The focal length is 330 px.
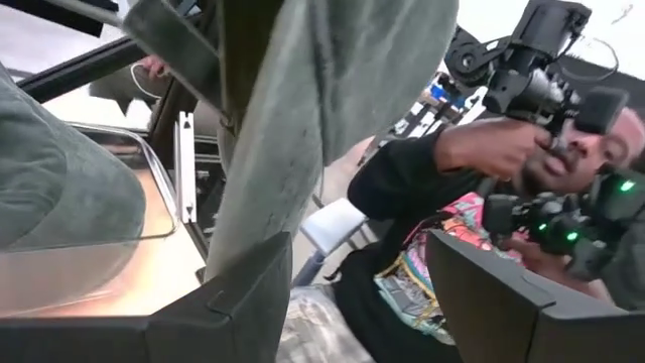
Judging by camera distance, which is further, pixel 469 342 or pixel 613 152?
pixel 613 152

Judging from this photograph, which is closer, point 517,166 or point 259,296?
point 259,296

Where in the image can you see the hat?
(303, 111)

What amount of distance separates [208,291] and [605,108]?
0.643 m

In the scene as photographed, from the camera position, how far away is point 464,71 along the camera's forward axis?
503 millimetres

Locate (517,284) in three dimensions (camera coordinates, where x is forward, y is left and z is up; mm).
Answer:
(66, -39, -20)

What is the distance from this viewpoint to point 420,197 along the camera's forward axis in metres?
0.707

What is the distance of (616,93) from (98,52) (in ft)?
2.316

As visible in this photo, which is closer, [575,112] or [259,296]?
[259,296]

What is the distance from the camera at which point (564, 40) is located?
0.470 m

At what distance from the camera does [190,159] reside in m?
0.457

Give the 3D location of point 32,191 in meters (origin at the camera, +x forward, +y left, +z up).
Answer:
(0.229, 0.207, -0.004)

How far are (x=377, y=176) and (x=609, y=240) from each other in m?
0.386

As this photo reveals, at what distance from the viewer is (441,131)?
0.585 metres

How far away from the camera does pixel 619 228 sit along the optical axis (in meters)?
0.447

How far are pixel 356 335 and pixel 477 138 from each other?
459 millimetres

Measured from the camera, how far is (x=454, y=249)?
0.282 ft

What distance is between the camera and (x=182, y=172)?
17.59 inches
